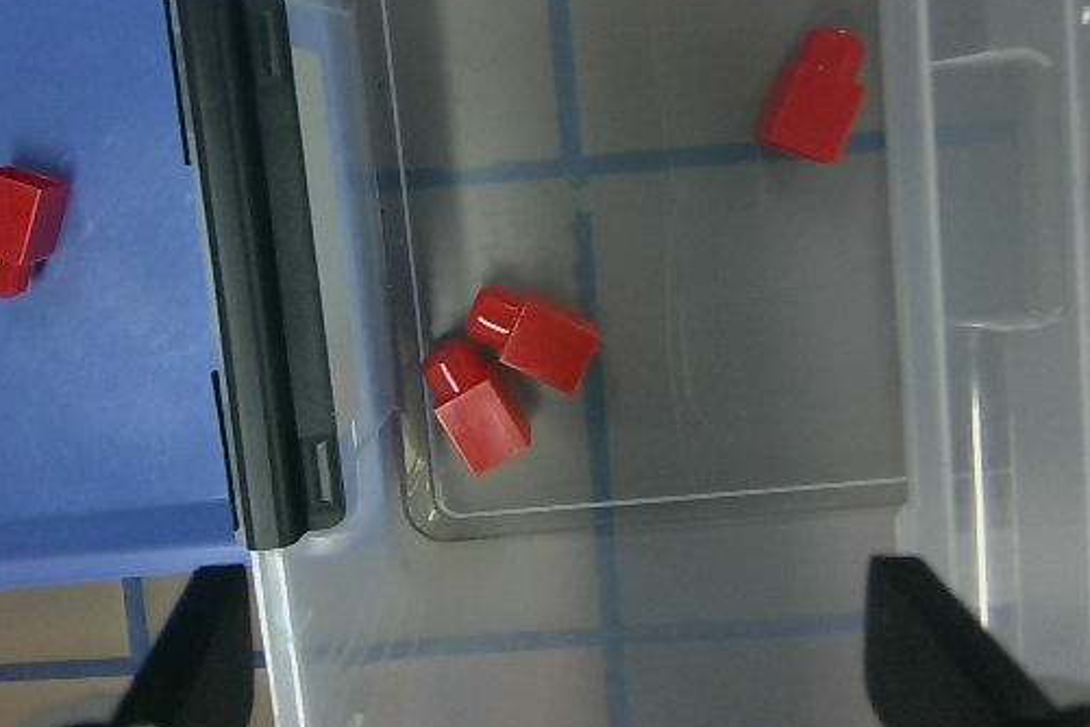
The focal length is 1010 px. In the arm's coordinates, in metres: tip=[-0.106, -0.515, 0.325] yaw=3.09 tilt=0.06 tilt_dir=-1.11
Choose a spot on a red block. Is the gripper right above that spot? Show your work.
Red block: pixel (819, 94)
Going straight down, the gripper lands at: (526, 310)
Gap right in the image ≈ 0.125 m
Gap up in the image ≈ 0.092 m
Image right, in the arm's axes = (cos(yaw), sin(yaw)) = (cos(3.09), sin(3.09)) = (-0.999, 0.052)
Image up, in the arm's axes = (-sin(yaw), cos(yaw)) = (-0.052, -0.999)
Move = gap right × image right + gap up × image up = 0.125 × (-0.999, 0.052) + 0.092 × (-0.052, -0.999) = (-0.130, -0.085) m
Target = tip + move = (-0.106, -0.515) + (-0.130, -0.085) = (-0.236, -0.600) m
Distance to move = √((-0.130)² + (-0.085)²) = 0.155 m
Lined up (within 0.02 m)? 0.155 ≥ 0.02, so no
